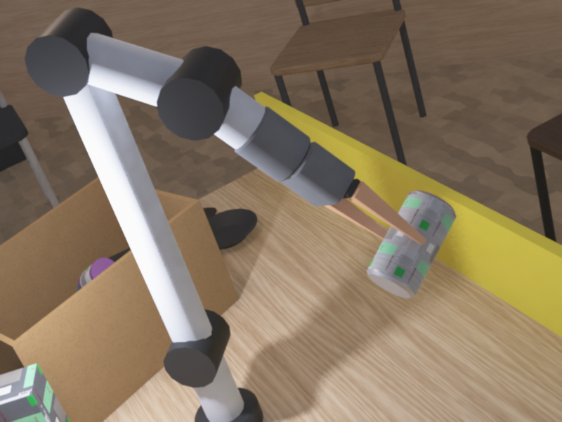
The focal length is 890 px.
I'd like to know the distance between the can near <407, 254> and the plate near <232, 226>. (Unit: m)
0.8 meters
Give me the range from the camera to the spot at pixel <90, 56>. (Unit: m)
1.0 meters
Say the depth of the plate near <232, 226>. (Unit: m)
1.9 meters
